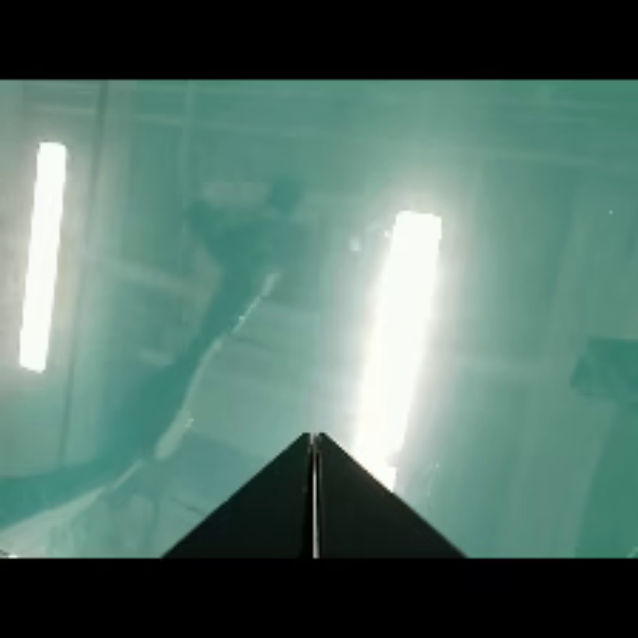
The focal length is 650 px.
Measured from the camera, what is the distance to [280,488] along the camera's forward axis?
131mm

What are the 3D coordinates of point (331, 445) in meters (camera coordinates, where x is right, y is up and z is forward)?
(0.013, -0.022, 0.159)

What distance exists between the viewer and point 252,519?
4.58 inches

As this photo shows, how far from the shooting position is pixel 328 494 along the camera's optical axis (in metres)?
0.133

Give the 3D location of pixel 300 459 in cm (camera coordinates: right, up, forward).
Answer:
(0.5, -2.4, 14.8)

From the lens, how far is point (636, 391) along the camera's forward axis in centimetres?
32.8

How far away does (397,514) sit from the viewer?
0.119 m

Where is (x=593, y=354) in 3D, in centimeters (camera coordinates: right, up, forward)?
(16.2, 0.0, 33.5)

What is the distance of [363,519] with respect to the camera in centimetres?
11.7

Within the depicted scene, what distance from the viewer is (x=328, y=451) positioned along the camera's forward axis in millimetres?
154

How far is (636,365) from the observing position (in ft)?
1.071

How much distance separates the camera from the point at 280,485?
5.23 inches
